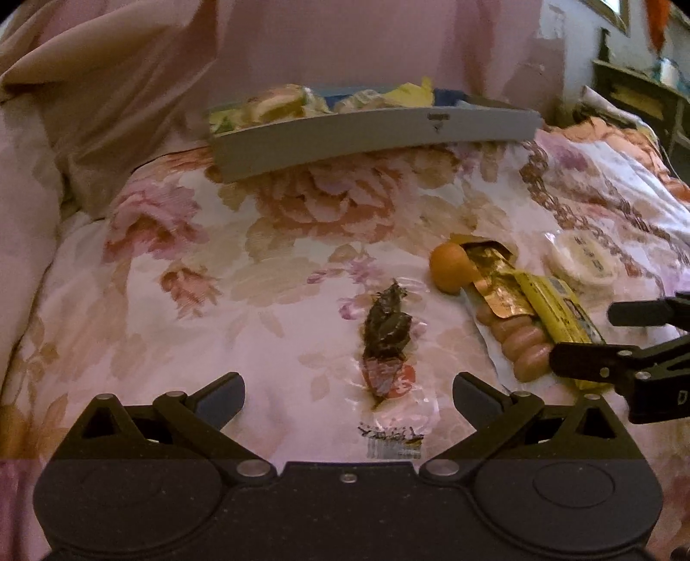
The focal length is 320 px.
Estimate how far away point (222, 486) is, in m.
0.052
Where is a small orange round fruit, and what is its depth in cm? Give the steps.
Position in the image: (451, 267)
Edge pixels: (436, 247), (462, 287)
Size in the image = √((462 − 436)² + (287 − 247)²) = 48 px
Actual size ≈ 3.3 cm
Depth = focal length × actual size ÷ size in the image = 320 × 3.3 ÷ 48 = 22.0 cm
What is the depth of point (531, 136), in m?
0.295
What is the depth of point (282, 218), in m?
0.260
